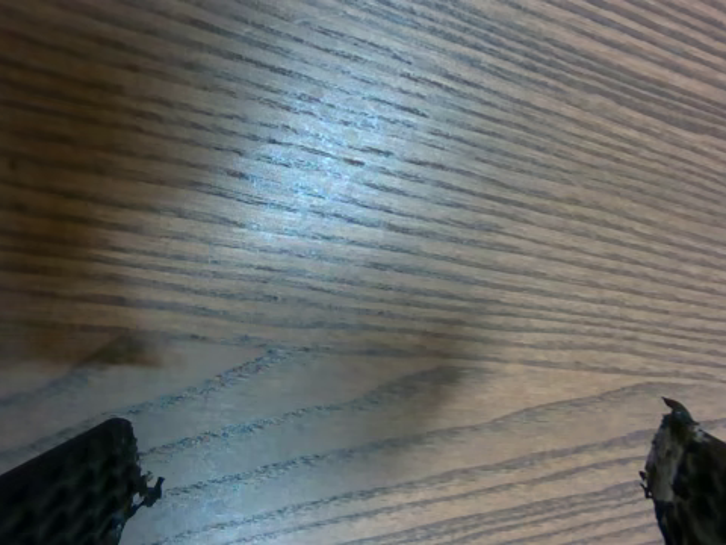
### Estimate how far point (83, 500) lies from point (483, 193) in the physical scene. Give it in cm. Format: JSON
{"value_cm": 10.9}

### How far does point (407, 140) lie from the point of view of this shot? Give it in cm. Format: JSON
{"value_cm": 12.0}

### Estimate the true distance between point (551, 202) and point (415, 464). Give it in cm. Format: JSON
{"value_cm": 8.6}

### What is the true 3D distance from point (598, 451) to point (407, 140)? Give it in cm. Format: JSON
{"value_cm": 12.7}

